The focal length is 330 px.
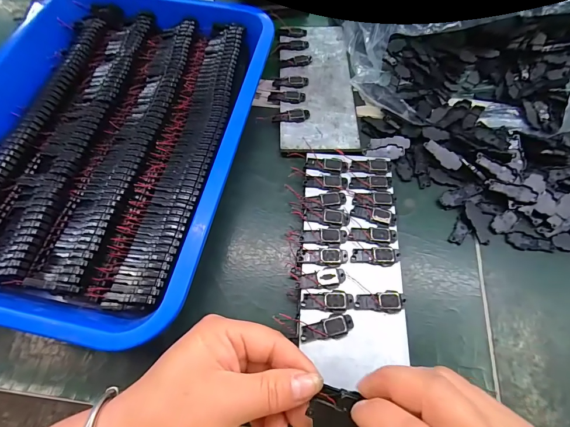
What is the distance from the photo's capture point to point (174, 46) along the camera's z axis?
356 millimetres

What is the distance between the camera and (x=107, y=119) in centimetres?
31.5

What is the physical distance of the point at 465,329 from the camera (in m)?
0.259

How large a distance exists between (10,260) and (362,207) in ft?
0.910

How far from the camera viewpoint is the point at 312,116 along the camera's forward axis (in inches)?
13.58

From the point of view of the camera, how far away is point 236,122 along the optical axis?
292mm

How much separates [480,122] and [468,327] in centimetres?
20.9

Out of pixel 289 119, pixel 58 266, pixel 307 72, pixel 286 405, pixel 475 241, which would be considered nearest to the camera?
pixel 286 405

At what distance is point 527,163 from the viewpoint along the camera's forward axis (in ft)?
1.029

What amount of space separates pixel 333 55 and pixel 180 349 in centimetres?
35.4

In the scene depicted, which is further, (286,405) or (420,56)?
(420,56)

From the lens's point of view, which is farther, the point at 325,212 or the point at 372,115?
the point at 372,115

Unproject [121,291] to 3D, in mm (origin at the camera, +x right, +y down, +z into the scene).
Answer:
(-120, 58, 240)

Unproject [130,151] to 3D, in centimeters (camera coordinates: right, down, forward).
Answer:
(-13.7, -5.5, 29.0)

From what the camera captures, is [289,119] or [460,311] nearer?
[460,311]

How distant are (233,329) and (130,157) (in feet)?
0.601

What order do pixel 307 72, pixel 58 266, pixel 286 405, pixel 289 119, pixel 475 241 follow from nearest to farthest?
pixel 286 405 < pixel 58 266 < pixel 475 241 < pixel 289 119 < pixel 307 72

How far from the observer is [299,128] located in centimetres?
33.7

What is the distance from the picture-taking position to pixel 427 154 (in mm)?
326

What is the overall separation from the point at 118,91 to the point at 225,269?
0.689 feet

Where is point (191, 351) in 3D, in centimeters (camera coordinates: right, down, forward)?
(-5.2, 7.6, 18.0)

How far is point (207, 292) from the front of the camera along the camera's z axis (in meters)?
0.268

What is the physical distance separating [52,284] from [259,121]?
8.96 inches
